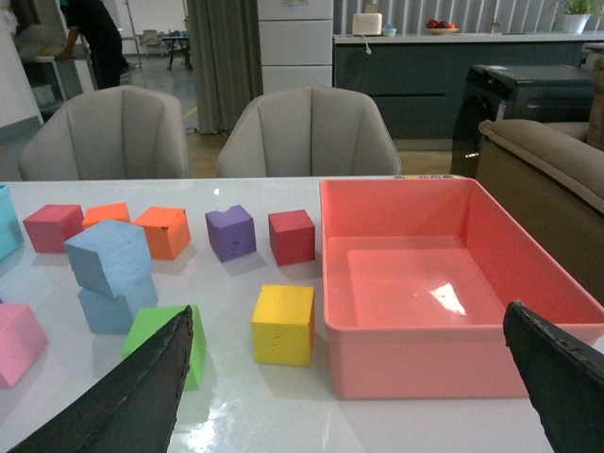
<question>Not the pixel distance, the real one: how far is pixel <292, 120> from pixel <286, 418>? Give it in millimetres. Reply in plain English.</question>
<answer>In the real scene, pixel <292, 120> and pixel <286, 418> are separated by 844 millimetres, point to point.</answer>
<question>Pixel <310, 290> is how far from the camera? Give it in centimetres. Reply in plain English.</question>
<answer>Pixel <310, 290> has a depth from the camera of 42 centimetres.</answer>
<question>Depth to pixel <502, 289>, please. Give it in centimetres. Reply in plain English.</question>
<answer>The distance from the camera to pixel <502, 289> is 49 centimetres.</answer>
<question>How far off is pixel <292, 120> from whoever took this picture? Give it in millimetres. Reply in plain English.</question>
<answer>From where the picture was taken, pixel <292, 120> is about 1047 millimetres away.</answer>
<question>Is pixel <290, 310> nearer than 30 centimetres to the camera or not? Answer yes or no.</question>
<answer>No</answer>
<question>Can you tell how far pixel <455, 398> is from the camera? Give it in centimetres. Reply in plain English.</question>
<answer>From the viewpoint of this photo, pixel <455, 398> is 37 centimetres away.</answer>
